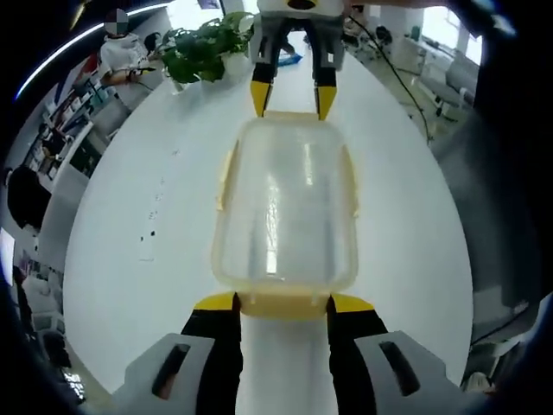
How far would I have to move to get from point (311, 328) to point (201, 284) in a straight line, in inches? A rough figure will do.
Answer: Straight line: 6 inches.
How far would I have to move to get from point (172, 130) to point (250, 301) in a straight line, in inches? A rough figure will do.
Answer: Straight line: 21 inches.
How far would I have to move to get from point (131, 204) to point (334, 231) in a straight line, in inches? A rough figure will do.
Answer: Straight line: 17 inches.
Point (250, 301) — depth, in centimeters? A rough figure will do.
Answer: Its depth is about 10 centimeters.
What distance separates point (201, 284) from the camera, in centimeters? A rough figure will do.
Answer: The depth is 23 centimeters.
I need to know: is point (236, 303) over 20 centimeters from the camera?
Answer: nope
